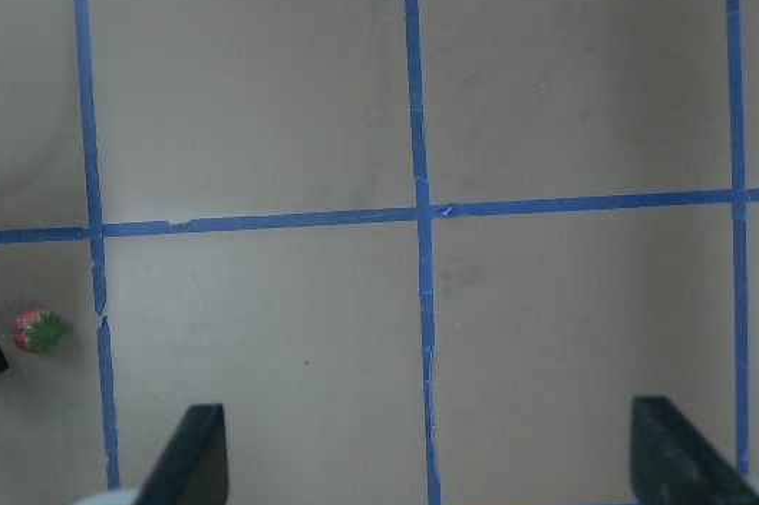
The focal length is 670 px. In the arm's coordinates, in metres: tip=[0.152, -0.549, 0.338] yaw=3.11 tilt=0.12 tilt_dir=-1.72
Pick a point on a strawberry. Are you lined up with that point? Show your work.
Strawberry: pixel (38, 327)
Spot straight below the gripper: (389, 259)
Error right in the picture ≈ -0.250 m
Error up in the picture ≈ -0.041 m
Picture right, in the arm's axes = (cos(yaw), sin(yaw)) = (cos(3.11), sin(3.11)) = (-1.000, 0.032)
Picture up, in the arm's axes = (-sin(yaw), cos(yaw)) = (-0.032, -1.000)
Move = error right × picture right + error up × picture up = -0.250 × (-1.000, 0.032) + (-0.041) × (-0.032, -1.000) = (0.251, 0.033) m
New position = tip + move = (0.152, -0.549) + (0.251, 0.033) = (0.403, -0.516) m
Length of the move = √(0.251² + 0.033²) = 0.253 m
Lined up (within 0.02 m)? 0.253 ≥ 0.02, so no
